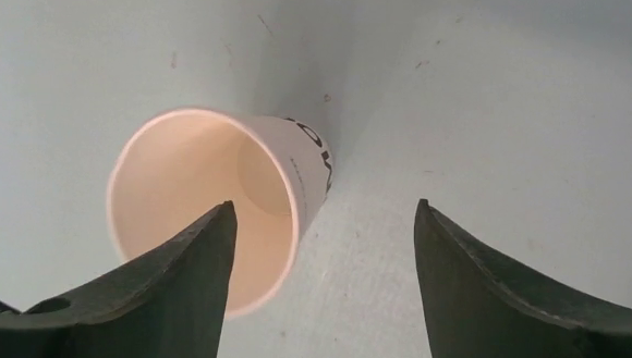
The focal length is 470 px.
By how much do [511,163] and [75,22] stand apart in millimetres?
292

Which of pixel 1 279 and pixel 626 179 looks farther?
pixel 1 279

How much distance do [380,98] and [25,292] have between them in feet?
1.048

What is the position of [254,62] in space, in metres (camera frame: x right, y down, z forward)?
(-0.037, -0.071, 0.285)

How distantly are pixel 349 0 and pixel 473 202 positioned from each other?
13.5 cm

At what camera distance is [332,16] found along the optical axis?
266mm

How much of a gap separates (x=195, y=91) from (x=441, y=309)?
235mm

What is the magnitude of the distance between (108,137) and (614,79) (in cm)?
31.1

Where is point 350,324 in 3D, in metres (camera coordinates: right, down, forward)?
(0.022, 0.094, 0.305)

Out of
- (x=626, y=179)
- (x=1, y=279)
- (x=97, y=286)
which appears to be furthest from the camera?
(x=1, y=279)

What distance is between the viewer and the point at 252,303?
187mm

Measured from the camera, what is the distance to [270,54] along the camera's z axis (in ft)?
0.923

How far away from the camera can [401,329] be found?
0.295 m

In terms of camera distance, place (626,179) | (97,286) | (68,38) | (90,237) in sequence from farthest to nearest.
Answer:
(90,237) → (68,38) → (626,179) → (97,286)

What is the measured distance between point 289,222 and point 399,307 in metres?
0.086

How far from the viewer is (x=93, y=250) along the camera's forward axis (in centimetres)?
35.1

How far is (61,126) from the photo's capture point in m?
0.335

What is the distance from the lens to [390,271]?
28.9 cm

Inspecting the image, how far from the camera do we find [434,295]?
0.117 m

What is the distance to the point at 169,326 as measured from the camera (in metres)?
0.084

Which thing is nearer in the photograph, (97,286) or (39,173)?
(97,286)

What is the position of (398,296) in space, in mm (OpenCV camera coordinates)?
(51, 72, 291)

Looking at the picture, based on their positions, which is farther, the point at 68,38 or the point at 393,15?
the point at 68,38
